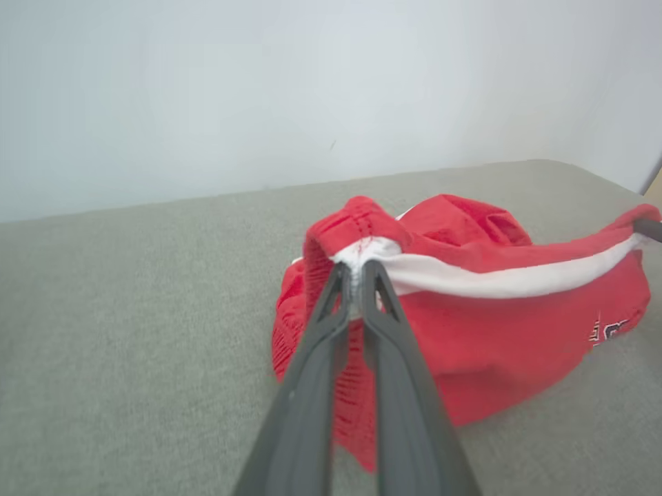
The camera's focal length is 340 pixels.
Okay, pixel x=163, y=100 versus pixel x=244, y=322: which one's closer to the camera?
pixel x=244, y=322
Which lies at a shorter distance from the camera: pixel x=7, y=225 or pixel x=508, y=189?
pixel x=7, y=225
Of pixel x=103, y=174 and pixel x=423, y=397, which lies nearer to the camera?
pixel x=423, y=397
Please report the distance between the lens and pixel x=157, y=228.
0.342 m
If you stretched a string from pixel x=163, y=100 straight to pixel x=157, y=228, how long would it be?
0.240 m
